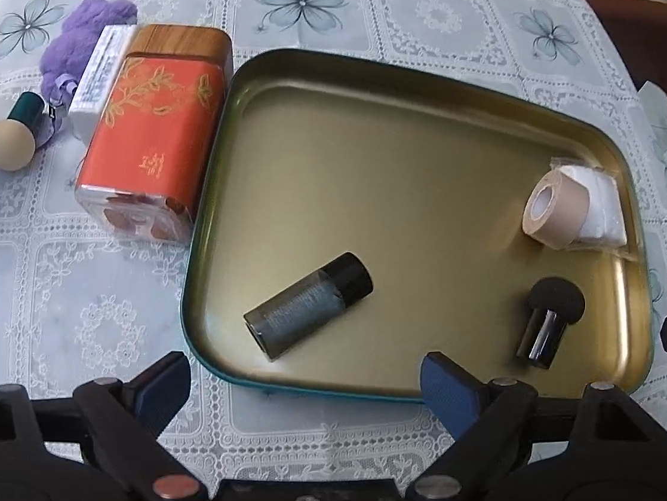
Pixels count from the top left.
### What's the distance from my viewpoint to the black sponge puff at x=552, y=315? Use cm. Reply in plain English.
The black sponge puff at x=552, y=315 is at a depth of 24.2 cm.

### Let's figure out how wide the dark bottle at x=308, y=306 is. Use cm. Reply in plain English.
The breadth of the dark bottle at x=308, y=306 is about 2.8 cm.

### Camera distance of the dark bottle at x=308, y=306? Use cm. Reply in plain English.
The dark bottle at x=308, y=306 sits 23.3 cm from the camera.

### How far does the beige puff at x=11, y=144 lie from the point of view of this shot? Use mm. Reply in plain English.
The beige puff at x=11, y=144 has a depth from the camera of 244 mm.

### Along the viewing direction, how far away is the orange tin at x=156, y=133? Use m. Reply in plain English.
The distance between the lens and the orange tin at x=156, y=133 is 0.214 m.

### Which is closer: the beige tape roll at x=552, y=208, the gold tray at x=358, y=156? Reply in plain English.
Out of the beige tape roll at x=552, y=208 and the gold tray at x=358, y=156, closest to the camera is the beige tape roll.

